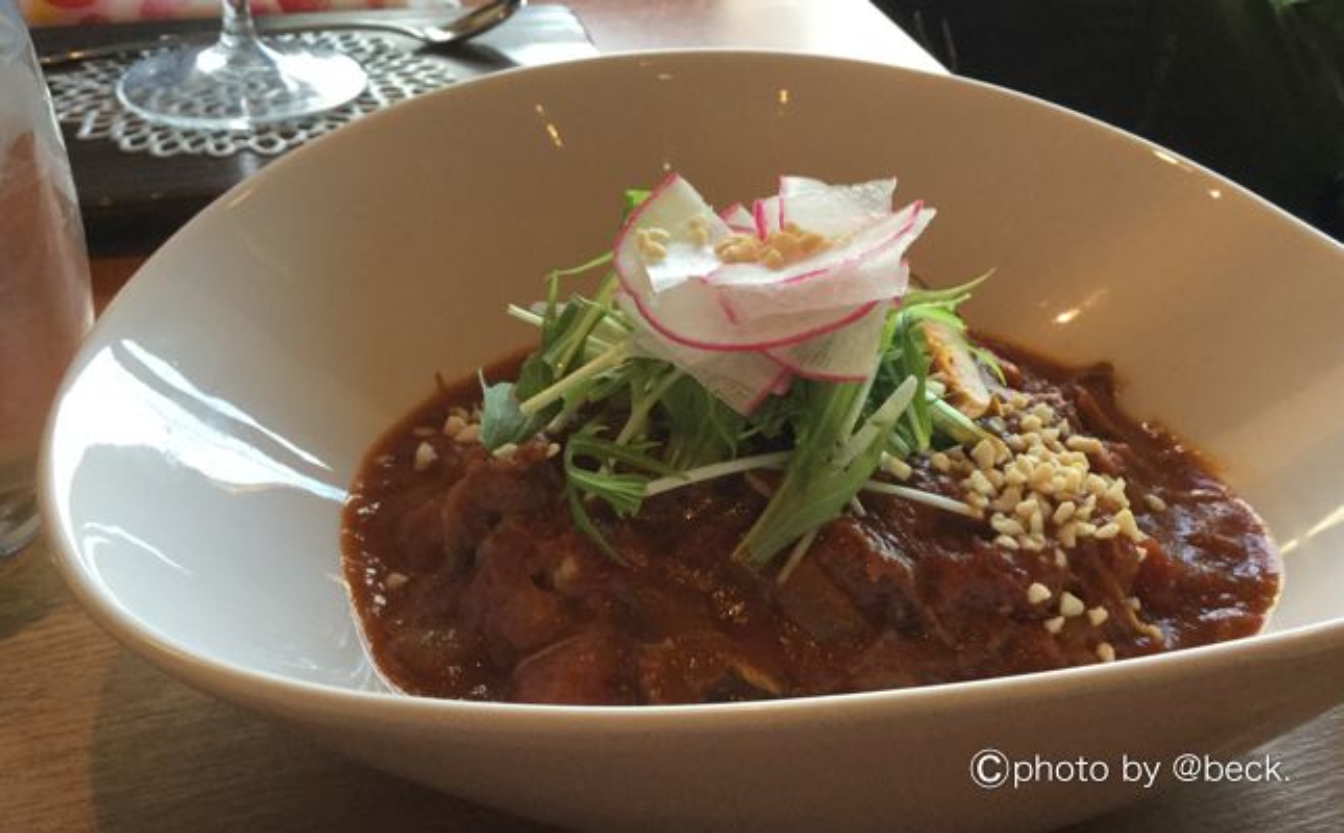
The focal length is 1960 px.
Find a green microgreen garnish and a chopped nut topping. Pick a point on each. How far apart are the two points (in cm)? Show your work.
Green microgreen garnish: at (703, 434), depth ≈ 33.6 cm
Chopped nut topping: at (772, 246), depth ≈ 33.5 cm
Difference across the image ≈ 3.4 cm
Depth difference = 33.6 - 33.5 = 0.1 cm
Straight-line distance = √(difference across the image² + depth difference²) = √(3.4² + 0.1²) = 3.4 cm
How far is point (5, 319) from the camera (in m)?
0.343
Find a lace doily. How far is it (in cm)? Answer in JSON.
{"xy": [269, 140], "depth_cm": 48.3}
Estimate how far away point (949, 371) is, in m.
0.363
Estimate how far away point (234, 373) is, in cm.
35.6
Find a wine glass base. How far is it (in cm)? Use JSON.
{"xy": [238, 86], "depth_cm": 50.9}
